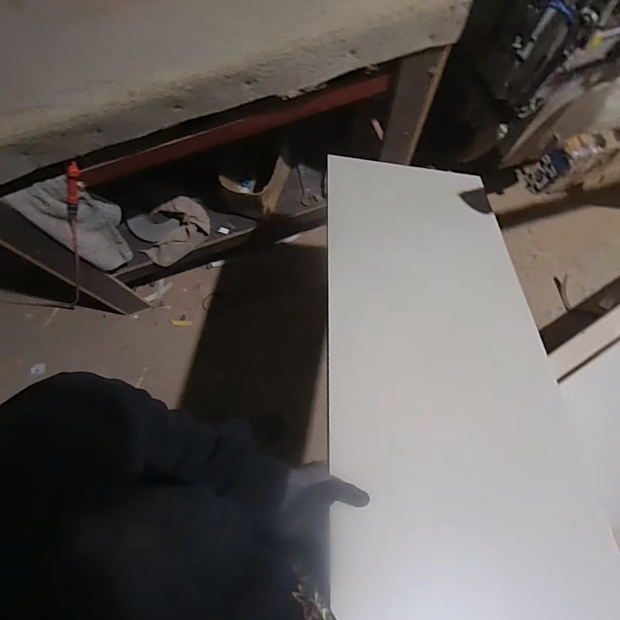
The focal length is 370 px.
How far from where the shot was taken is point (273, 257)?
1.64 meters

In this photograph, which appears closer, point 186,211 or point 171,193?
point 186,211

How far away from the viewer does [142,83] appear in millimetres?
710

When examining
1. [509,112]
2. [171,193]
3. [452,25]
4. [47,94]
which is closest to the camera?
[47,94]

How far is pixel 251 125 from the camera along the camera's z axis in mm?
864

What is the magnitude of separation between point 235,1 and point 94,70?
1.041ft

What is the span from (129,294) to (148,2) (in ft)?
3.04

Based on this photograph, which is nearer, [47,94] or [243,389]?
[47,94]

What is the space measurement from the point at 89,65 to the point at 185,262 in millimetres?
886

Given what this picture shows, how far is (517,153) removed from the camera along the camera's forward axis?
1.40m

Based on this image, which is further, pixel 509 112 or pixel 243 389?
pixel 243 389

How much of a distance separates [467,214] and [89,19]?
2.902 ft

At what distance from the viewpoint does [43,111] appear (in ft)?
2.20

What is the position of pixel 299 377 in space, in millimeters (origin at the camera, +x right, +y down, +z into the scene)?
(-56, 322, 1704)

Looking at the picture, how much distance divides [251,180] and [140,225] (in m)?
0.43

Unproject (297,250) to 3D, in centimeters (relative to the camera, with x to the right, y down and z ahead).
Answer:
(-5.9, -26.3, 164.7)

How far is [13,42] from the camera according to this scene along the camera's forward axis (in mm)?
697

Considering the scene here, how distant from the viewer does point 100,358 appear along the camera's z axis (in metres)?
1.46

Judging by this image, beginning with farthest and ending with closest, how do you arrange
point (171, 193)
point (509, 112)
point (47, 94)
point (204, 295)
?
point (204, 295) → point (171, 193) → point (509, 112) → point (47, 94)

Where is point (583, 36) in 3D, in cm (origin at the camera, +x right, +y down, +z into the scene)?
(61.0, -61.0, 86.5)

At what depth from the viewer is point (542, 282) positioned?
162.0cm

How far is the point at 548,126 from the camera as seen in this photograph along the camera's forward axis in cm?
127.9

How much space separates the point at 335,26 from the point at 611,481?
1.46 m
